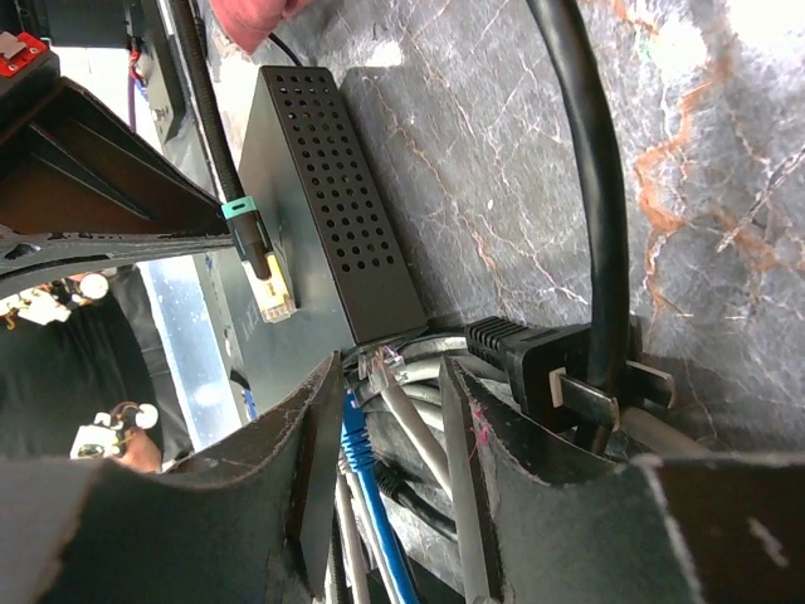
Along the gripper's forward direction, how far do the fingertips have left to the red cloth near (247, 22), in metres? Number only.
Answer: 0.102
Which way, and how far, should the hand shift sideways to be centered on the red cloth, in metres? Number only. Positive means right.
Answer: -0.050
